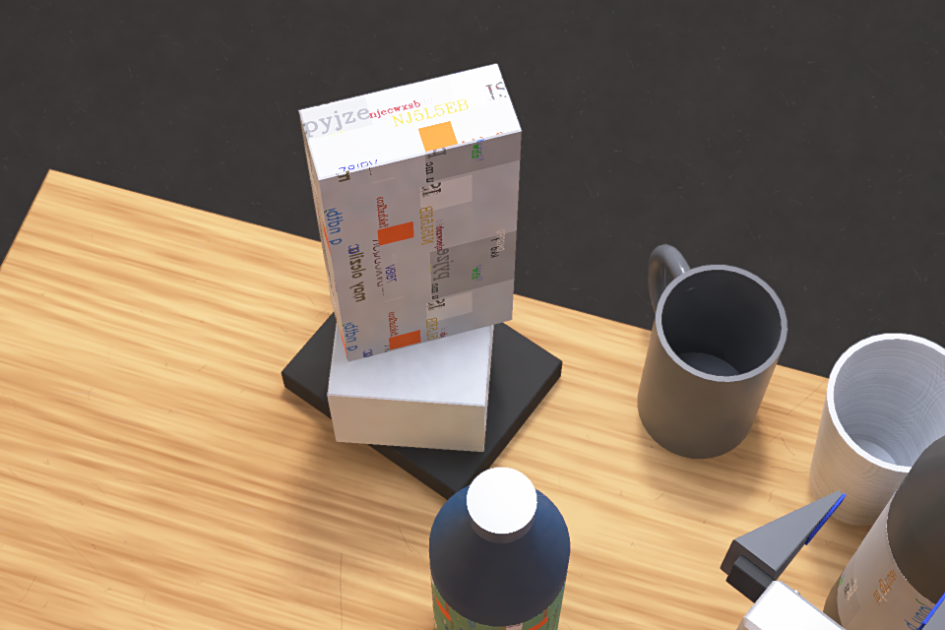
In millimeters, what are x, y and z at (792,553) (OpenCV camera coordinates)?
(129, 96, 641)

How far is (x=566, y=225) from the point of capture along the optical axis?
206.0 centimetres

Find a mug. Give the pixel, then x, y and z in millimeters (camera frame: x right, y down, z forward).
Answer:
(713, 341), at (137, 15, 910)

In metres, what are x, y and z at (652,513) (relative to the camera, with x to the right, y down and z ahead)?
(0.100, 0.110, 0.886)

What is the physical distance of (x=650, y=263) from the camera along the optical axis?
0.889m

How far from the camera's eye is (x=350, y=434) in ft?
2.855

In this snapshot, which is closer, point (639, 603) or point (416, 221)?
point (416, 221)

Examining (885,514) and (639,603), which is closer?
(885,514)

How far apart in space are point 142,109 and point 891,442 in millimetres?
1465

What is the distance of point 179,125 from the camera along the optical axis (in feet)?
6.989

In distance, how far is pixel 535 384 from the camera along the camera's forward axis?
0.898 m

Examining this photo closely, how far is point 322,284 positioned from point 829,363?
3.777ft

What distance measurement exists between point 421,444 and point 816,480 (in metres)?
0.216

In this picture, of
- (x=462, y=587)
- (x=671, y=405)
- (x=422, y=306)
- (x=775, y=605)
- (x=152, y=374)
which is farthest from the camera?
(x=152, y=374)

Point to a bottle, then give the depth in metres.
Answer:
(498,556), 0.699 metres

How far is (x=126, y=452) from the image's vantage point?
0.902m

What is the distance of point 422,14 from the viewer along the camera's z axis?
7.265 ft

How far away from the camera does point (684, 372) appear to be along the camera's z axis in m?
0.814

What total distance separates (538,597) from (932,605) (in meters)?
0.175
